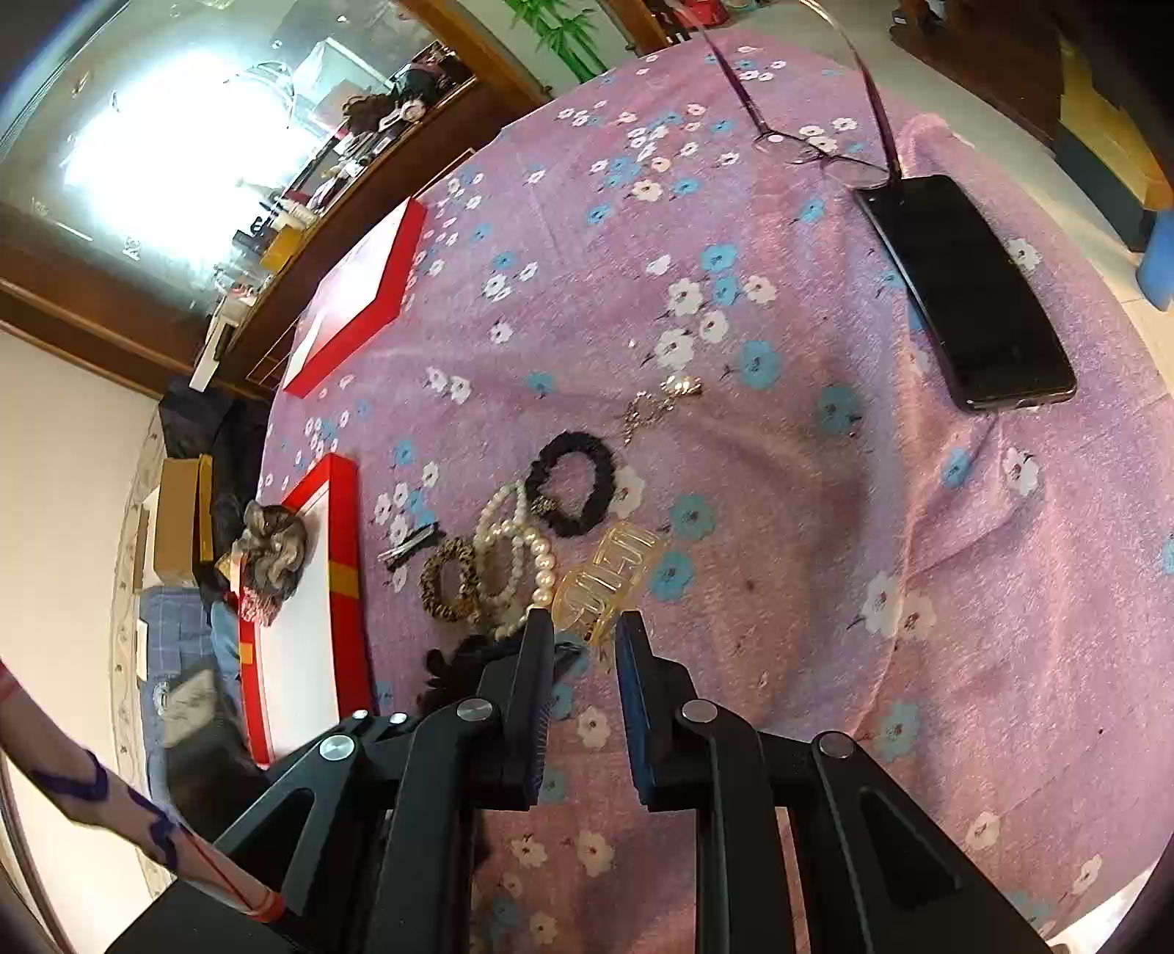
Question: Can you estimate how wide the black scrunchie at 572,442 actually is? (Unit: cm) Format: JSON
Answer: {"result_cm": 5.2}

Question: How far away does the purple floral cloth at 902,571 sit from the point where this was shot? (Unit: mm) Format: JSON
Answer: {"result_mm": 131}

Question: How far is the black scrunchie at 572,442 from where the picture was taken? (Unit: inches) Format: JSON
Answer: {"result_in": 10.0}

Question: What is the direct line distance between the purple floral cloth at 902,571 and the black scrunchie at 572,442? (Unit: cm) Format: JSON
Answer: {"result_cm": 18.2}

